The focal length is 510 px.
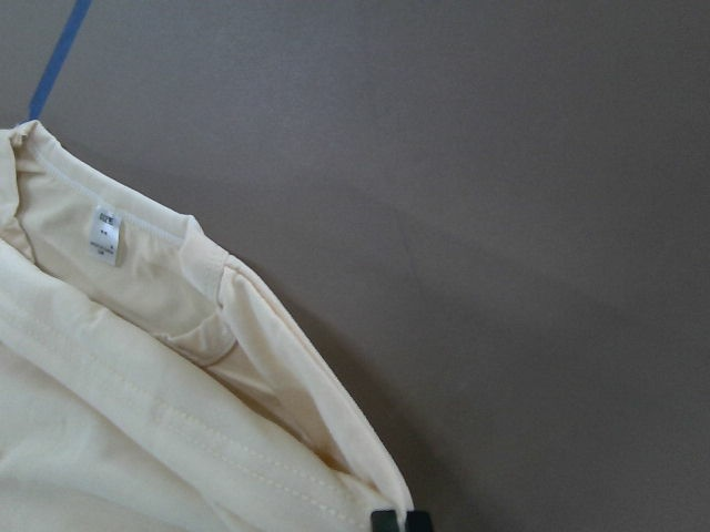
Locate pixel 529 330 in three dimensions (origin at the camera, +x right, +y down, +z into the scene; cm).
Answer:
(7.0, 2.7, 20.8)

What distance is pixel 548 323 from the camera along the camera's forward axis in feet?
0.678

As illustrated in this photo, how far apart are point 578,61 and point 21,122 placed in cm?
29.5

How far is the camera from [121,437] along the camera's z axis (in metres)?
0.232

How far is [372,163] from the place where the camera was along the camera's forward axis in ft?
0.764

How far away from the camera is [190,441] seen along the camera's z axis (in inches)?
8.08

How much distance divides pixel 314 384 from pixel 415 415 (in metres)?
0.049

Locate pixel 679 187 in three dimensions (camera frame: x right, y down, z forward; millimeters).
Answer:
(125, -30, 198)

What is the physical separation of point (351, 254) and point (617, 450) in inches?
5.22

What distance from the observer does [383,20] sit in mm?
237

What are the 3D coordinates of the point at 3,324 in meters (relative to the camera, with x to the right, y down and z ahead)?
(-0.170, 0.029, 0.247)

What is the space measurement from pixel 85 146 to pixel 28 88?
5.8 centimetres

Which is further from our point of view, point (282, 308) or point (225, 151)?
point (225, 151)

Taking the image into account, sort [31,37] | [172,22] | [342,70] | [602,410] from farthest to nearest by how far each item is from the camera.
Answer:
[31,37], [172,22], [342,70], [602,410]

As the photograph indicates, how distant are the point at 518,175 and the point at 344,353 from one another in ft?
0.351

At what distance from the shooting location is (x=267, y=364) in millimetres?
214

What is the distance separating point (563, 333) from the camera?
205 mm

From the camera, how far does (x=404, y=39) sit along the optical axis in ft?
0.765

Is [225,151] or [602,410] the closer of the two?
[602,410]

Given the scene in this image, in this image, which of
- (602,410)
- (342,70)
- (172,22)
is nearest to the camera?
(602,410)

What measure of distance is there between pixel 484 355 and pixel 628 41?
140 millimetres

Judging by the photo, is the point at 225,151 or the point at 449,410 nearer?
the point at 449,410

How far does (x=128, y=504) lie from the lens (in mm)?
227
